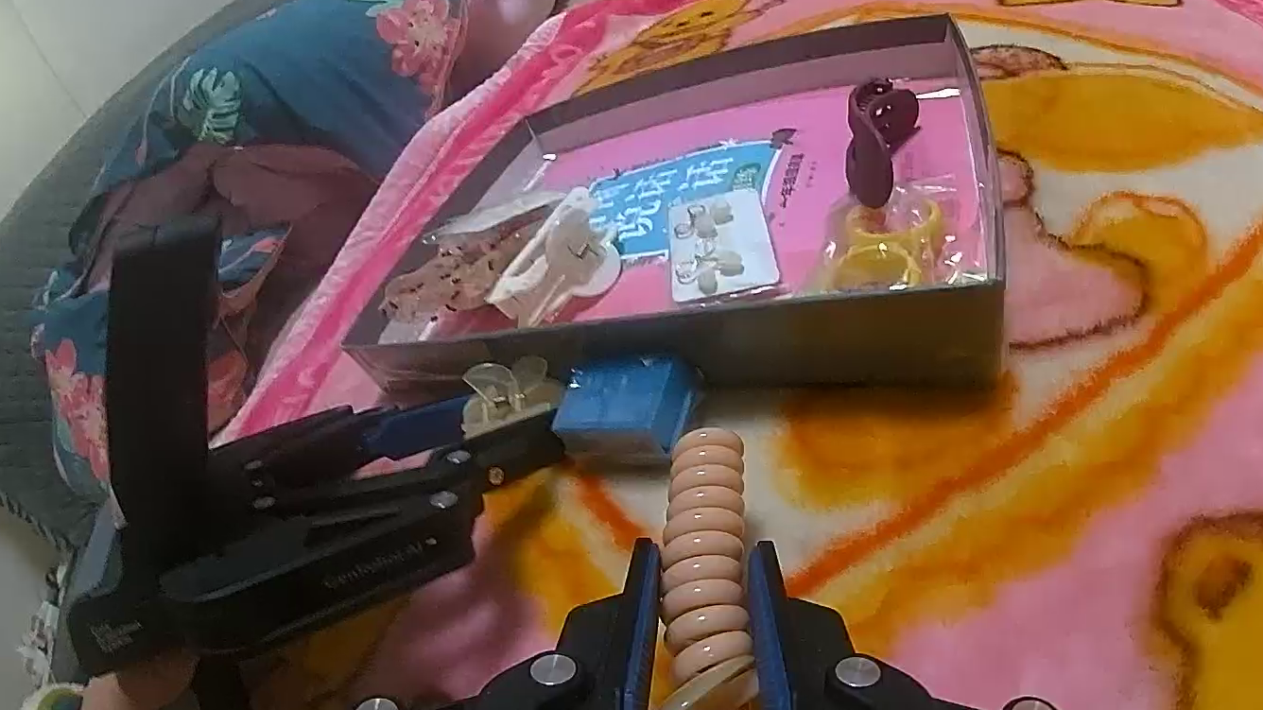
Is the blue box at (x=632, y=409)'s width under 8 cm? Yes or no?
Yes.
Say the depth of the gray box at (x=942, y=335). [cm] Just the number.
14.5
